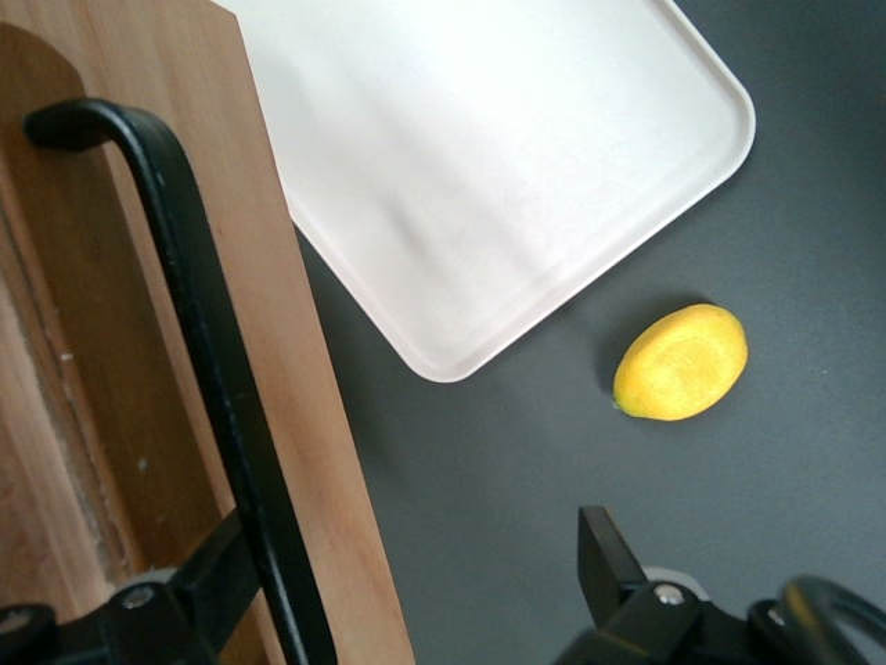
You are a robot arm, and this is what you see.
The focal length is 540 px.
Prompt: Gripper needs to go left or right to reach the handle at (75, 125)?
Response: Left

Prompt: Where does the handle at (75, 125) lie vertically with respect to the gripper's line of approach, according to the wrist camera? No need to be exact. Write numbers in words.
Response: Up four inches

